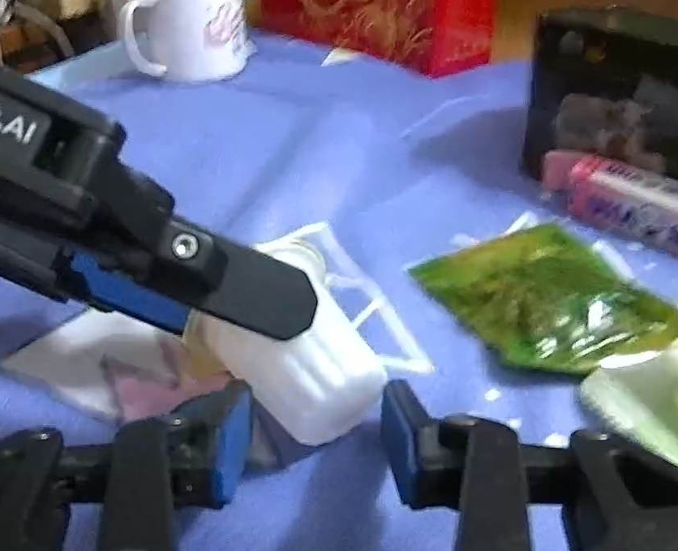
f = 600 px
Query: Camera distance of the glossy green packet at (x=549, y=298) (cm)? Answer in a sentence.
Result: The camera sees the glossy green packet at (x=549, y=298) at a depth of 19.3 centimetres.
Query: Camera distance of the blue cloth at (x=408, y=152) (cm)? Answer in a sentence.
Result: The camera sees the blue cloth at (x=408, y=152) at a depth of 31.1 centimetres.
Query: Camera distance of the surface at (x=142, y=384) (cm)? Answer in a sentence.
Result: The camera sees the surface at (x=142, y=384) at a depth of 17.6 centimetres.
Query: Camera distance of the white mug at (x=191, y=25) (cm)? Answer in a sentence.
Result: The camera sees the white mug at (x=191, y=25) at a depth of 42.4 centimetres.
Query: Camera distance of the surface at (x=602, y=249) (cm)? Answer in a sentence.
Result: The camera sees the surface at (x=602, y=249) at a depth of 23.1 centimetres.
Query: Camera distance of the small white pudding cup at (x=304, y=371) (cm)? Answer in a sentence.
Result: The camera sees the small white pudding cup at (x=304, y=371) at a depth of 14.0 centimetres.
